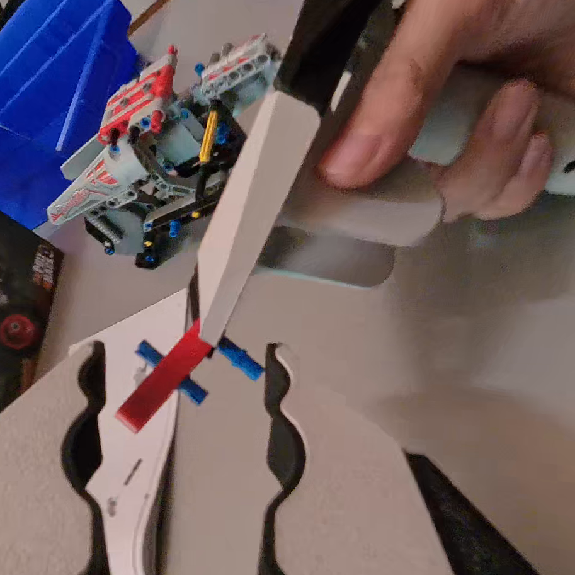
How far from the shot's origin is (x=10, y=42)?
0.595m

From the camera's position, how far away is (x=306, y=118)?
14.3 centimetres

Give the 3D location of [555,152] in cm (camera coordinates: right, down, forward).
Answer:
(8.1, -3.8, 19.7)

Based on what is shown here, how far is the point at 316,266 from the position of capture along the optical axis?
0.177m

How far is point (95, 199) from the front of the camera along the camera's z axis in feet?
1.020

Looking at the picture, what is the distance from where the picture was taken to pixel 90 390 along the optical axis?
0.108 meters

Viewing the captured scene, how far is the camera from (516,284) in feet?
0.702

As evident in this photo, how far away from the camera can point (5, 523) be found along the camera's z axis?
6.6 cm

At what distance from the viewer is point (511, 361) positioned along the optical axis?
198mm

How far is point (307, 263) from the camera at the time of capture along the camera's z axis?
177 millimetres
